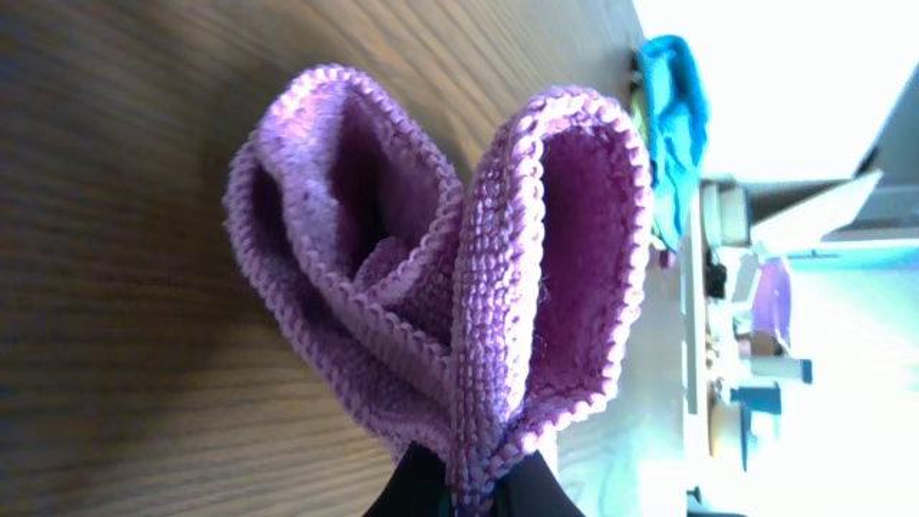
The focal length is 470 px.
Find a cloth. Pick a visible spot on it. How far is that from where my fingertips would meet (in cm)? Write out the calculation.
Where the fingertips would meet: at (459, 424), depth ≈ 9.5 cm
Cloth: at (678, 105), depth ≈ 53.6 cm
Ahead = object depth - fingertip depth = 53.6 - 9.5 = 44.1 cm
Right of the fingertips ≈ 24.9 cm
Down from the fingertips ≈ -21.2 cm
Distance = √(ahead² + right² + down²) = √(44.1² + 24.9² + (-21.2)²) = 54.9 cm
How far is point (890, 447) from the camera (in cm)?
250.9
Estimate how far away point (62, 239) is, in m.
0.09
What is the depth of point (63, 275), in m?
0.09
